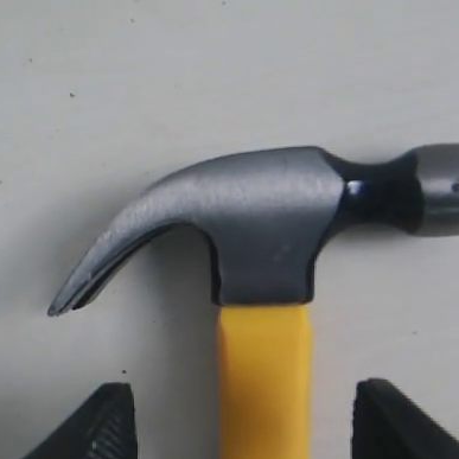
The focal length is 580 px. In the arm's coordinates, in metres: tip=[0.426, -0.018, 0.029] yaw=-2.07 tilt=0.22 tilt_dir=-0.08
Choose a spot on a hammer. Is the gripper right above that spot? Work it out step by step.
Hammer: pixel (263, 308)
Spot straight below the gripper: (254, 374)
Offset right in the image ≈ 0.002 m
Offset up in the image ≈ 0.017 m
Image right, in the arm's axes = (cos(yaw), sin(yaw)) = (cos(-2.07), sin(-2.07)) = (-0.479, -0.878)
Image up, in the arm's axes = (-sin(yaw), cos(yaw)) = (0.878, -0.479)
Move = offset right × image right + offset up × image up = 0.002 × (-0.479, -0.878) + 0.017 × (0.878, -0.479) = (0.014, -0.010) m
New position = tip + move = (0.426, -0.018) + (0.014, -0.010) = (0.440, -0.028) m
Distance to move = √(0.014² + (-0.010)²) = 0.017 m
Lined up (within 0.02 m)? 0.017 < 0.02, so yes
